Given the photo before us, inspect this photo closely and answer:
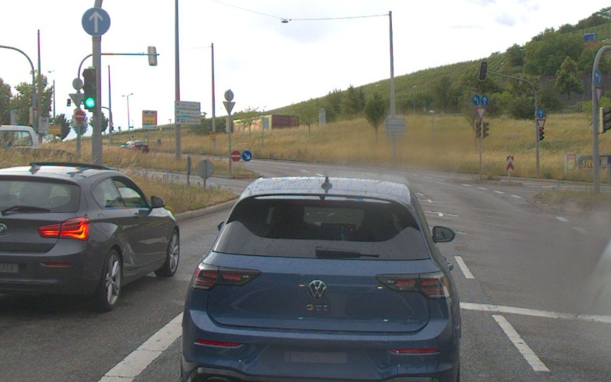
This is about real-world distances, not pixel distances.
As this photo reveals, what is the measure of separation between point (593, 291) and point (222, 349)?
7812 millimetres

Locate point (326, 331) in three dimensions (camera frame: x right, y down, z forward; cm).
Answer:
(12, 76, 481)

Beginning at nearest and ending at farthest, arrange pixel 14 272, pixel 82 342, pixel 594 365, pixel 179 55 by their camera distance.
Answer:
1. pixel 594 365
2. pixel 82 342
3. pixel 14 272
4. pixel 179 55

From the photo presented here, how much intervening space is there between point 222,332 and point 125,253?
446cm

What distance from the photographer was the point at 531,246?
16903mm

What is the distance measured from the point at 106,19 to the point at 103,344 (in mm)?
11966

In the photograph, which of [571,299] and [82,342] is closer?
[82,342]

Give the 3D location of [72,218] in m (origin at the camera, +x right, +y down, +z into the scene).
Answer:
(-2.27, 0.25, 8.36)

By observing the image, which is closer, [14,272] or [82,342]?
[82,342]

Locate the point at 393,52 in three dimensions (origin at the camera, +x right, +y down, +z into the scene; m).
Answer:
(7.06, -10.55, 67.64)

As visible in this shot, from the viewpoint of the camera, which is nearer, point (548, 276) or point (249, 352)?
point (249, 352)

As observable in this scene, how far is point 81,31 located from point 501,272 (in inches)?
399

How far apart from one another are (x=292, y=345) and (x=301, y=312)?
0.18 m

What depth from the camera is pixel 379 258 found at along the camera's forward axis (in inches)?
187

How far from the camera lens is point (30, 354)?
7.06 m

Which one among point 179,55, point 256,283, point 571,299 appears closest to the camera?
point 256,283

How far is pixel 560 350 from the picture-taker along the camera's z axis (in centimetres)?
743

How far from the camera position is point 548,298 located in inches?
415

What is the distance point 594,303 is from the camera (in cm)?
1045

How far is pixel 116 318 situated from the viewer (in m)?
8.51

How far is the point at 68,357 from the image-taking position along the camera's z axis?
684 centimetres

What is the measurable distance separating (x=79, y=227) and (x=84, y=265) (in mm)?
387

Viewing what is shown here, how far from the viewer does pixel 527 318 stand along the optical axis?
9.09 meters
